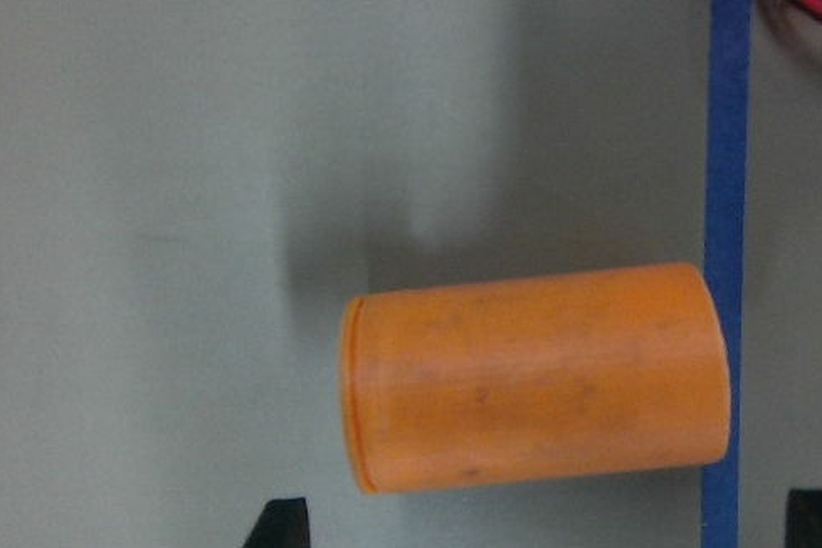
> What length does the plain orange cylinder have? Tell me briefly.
I'd guess 79 millimeters.
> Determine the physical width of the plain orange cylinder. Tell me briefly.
Somewhere near 43 millimeters.
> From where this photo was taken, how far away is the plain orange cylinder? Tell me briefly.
I'd estimate 160 millimeters.
